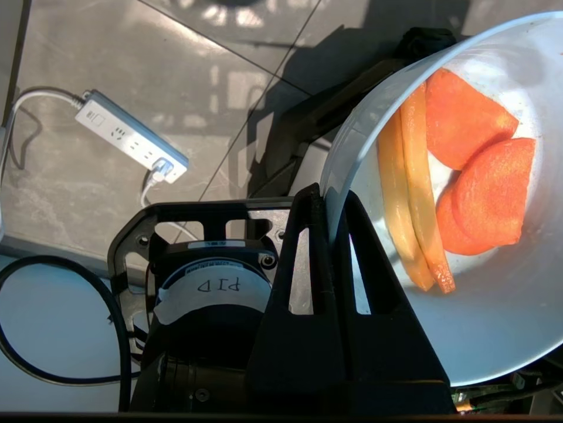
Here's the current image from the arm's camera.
What depth does the camera see the spot at pixel 119,247 at? In inches, please.
Answer: ~11.0in.
is the white power strip at 130,136 further away than 18in from cam
(Y/N)
Answer: Y.
How far are the spot at pixel 307,95 and the white power strip at 130,136 from each other? In inches, please.
Answer: ~13.4in.
dist the spot at pixel 105,141 to the spot at pixel 119,247? In inches, please.
Answer: ~21.5in.
What is the Euclidean distance between the spot at pixel 282,51 and the spot at pixel 165,155? In inches, please.
Answer: ~11.7in.
How much is the distance from the spot at pixel 221,52 to the spot at pixel 56,402? In inches, please.
Answer: ~28.3in.
